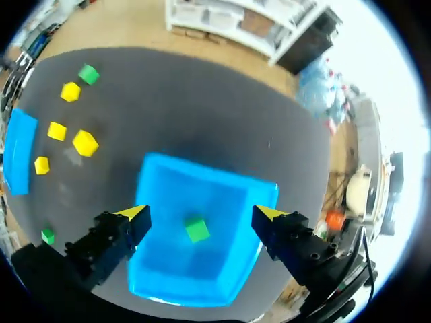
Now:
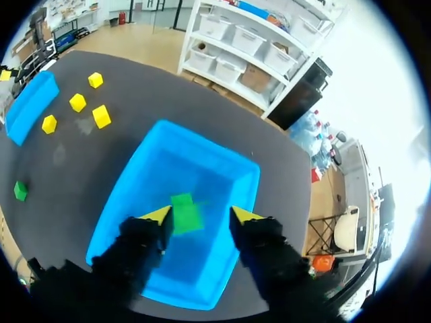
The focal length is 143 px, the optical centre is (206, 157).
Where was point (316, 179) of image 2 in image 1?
[330, 133]
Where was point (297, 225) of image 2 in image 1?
[311, 211]
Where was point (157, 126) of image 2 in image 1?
[151, 163]
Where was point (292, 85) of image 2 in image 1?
[299, 33]
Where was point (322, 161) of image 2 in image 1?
[336, 114]
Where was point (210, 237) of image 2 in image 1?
[228, 241]
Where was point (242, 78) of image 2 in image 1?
[241, 24]
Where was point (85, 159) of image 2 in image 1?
[91, 194]
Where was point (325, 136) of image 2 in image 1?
[338, 87]
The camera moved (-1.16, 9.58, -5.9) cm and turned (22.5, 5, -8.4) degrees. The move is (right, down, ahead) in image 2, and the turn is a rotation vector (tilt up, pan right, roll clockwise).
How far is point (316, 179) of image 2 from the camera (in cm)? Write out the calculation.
Same point in image 1: (330, 133)
Lens distortion: too large to triangulate
Depth ≈ 105.4 cm
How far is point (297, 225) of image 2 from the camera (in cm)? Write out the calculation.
Same point in image 1: (311, 211)
Lens distortion: too large to triangulate
Depth ≈ 26.3 cm
